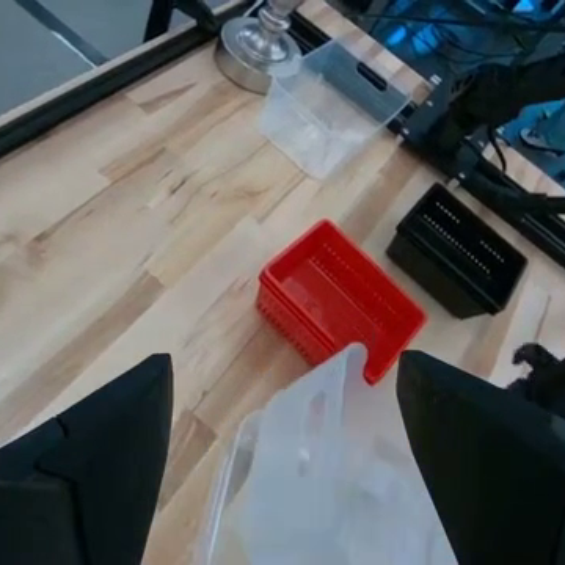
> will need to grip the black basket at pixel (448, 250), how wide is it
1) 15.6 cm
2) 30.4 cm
1
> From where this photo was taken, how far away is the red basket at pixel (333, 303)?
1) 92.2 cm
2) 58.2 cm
2
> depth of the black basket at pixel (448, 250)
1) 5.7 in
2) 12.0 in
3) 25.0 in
3
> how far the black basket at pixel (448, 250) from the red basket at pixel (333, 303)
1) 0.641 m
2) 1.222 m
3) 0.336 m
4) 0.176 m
4
